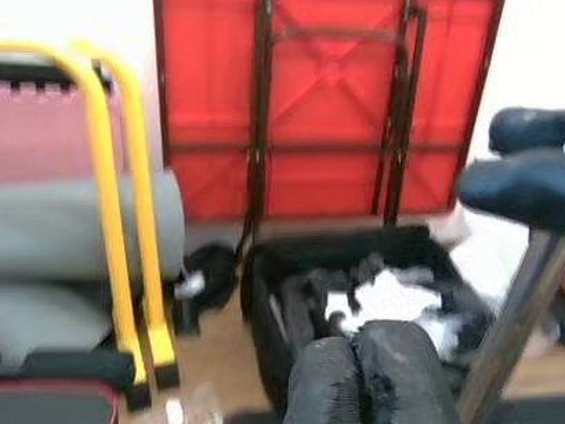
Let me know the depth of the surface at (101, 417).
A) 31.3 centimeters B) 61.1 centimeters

B

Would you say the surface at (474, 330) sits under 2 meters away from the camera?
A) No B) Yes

B

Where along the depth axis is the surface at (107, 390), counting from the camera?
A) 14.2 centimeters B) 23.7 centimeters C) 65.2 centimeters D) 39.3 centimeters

C

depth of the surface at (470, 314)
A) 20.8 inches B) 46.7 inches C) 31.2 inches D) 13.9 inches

B

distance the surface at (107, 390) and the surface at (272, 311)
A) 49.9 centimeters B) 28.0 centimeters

A

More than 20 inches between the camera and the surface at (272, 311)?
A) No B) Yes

B

